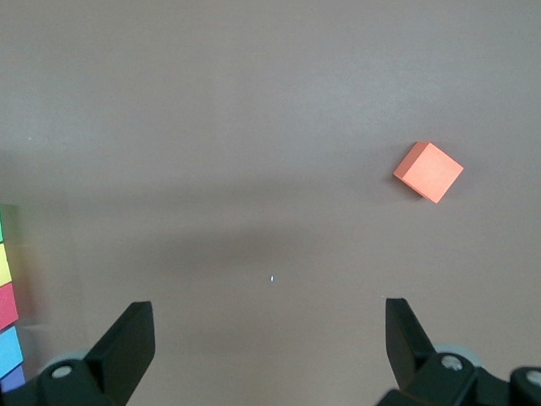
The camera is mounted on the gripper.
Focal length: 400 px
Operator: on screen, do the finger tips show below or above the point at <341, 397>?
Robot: above
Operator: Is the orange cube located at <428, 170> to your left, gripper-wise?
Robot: no
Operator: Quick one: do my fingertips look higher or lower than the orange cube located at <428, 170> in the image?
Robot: lower
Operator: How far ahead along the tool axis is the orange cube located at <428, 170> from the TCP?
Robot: approximately 368 mm
